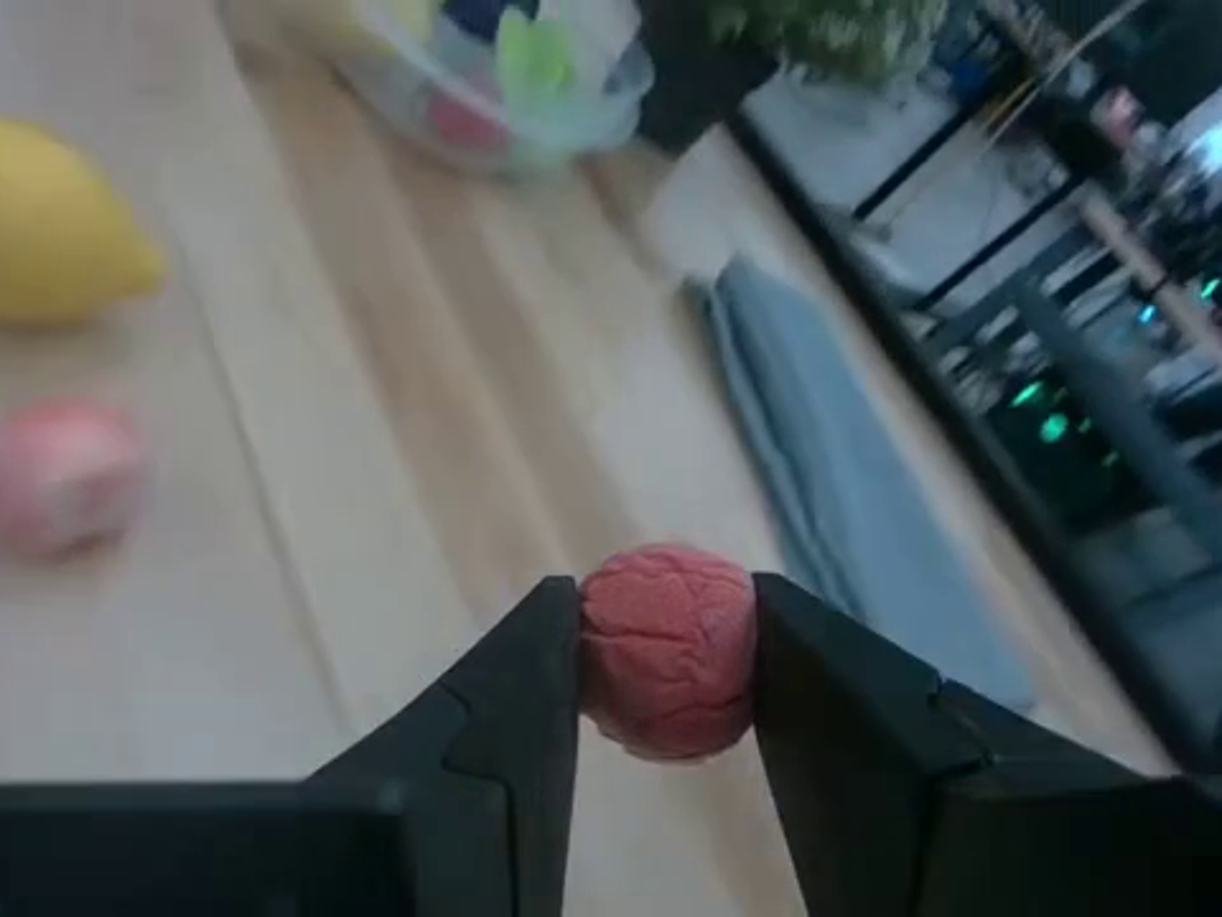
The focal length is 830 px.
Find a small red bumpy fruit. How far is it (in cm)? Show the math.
Position in the image: (663, 648)
Edges: (668, 546), (668, 760)
Span in pixels = 760 - 546 = 214 px
Real span ≈ 2.5 cm
Distance = focal length · real span / span in pixels = 830 · 2.5 / 214 = 9.7 cm
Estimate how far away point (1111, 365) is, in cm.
273.6
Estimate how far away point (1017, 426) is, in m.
2.766
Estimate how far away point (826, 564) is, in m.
0.339
